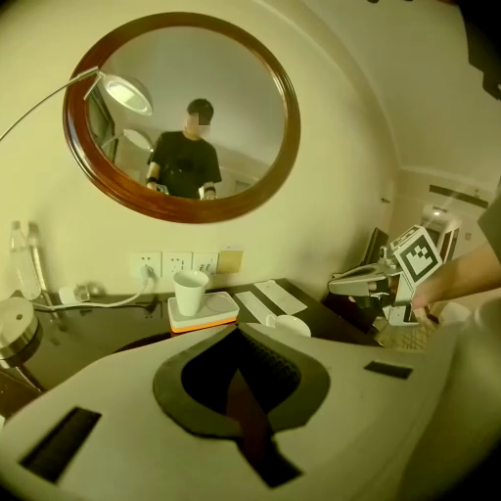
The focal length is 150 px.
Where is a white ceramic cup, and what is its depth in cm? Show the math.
Location: (192, 282)
Endpoints: (191, 270), (191, 316)
Size in the image = 316 - 270 = 46 px
True size: about 11.6 cm
Depth = focal length * true size / size in the image = 150 * 11.6 / 46 = 37.8 cm
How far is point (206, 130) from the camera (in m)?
0.361
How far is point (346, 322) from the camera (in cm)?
44.9
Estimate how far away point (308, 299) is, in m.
0.574
